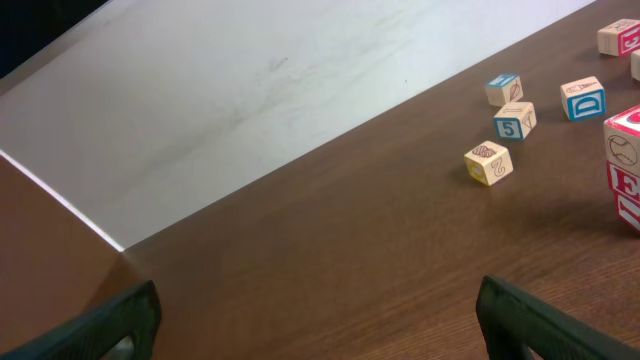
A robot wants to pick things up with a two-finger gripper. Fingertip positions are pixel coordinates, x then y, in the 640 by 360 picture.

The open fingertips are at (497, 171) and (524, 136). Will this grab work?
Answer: No

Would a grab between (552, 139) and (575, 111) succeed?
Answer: No

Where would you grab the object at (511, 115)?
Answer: [[515, 143], [538, 112]]

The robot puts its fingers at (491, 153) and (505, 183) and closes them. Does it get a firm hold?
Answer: Yes

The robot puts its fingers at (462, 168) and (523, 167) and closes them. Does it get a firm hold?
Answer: Yes

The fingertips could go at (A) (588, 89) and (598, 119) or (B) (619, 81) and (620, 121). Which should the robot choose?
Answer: A

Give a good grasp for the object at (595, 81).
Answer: [[552, 113], [615, 98]]

